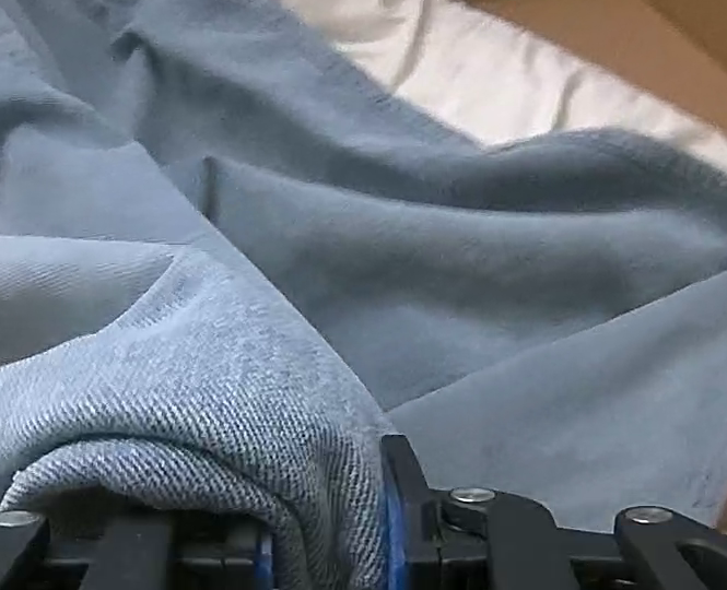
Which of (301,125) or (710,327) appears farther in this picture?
(301,125)

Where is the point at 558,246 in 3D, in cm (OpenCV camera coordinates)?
(9.5, -2.3, 38.8)

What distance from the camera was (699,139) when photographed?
0.474 m

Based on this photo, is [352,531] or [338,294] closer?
[352,531]

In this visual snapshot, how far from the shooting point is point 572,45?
0.563 metres

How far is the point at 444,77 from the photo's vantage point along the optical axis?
507 mm

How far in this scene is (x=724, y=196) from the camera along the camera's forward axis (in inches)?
15.70

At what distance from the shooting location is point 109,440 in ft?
0.337

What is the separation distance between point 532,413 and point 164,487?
27.4cm

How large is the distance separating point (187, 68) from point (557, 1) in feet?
1.006

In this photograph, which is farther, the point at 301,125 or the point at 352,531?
the point at 301,125

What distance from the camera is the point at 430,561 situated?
9.3 centimetres

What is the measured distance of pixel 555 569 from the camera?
0.082 meters

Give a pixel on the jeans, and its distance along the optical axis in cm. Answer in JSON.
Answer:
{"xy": [341, 228], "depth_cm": 39.3}

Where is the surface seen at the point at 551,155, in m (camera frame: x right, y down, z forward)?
(0.099, -0.073, 0.414)

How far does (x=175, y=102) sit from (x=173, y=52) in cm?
3.1

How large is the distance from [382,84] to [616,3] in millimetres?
232

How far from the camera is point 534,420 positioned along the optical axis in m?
0.350
